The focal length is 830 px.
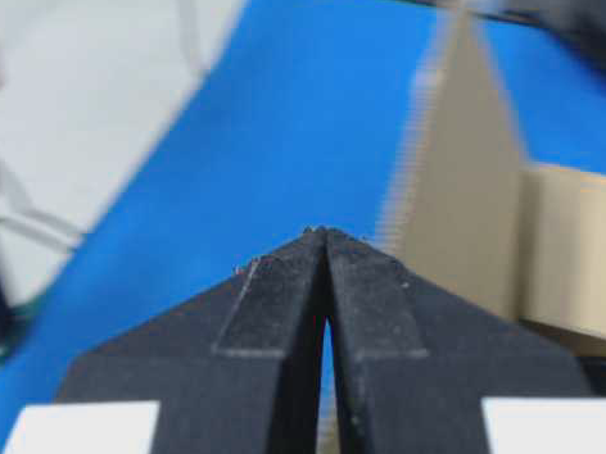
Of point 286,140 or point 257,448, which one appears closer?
point 257,448

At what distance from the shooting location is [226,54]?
653 mm

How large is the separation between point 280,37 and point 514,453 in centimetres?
62.6

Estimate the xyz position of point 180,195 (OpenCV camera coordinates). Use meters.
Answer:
(-0.078, -0.020, 0.533)

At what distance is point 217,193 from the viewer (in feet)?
1.765

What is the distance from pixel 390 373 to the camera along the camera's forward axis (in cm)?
9.3

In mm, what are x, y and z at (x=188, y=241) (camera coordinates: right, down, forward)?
(-69, 9, 504)

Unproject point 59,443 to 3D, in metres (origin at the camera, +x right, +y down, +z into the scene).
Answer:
(-0.023, 0.021, 0.080)

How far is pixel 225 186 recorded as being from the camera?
54.3cm

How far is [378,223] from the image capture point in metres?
0.532

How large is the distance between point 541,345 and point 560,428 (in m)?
0.019

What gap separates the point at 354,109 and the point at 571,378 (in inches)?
21.27

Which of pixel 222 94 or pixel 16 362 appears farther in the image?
pixel 222 94

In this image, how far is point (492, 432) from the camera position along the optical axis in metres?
0.080

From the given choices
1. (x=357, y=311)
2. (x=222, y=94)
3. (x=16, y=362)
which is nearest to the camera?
(x=357, y=311)

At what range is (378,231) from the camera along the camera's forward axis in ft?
1.728

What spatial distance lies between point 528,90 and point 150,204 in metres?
0.316

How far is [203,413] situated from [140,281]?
402 millimetres

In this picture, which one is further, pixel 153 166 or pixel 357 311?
pixel 153 166

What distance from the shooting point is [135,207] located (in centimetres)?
52.2

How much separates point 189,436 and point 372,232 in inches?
17.65

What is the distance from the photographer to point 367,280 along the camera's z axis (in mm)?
126

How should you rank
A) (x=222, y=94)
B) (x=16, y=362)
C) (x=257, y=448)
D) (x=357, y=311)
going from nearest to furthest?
1. (x=257, y=448)
2. (x=357, y=311)
3. (x=16, y=362)
4. (x=222, y=94)
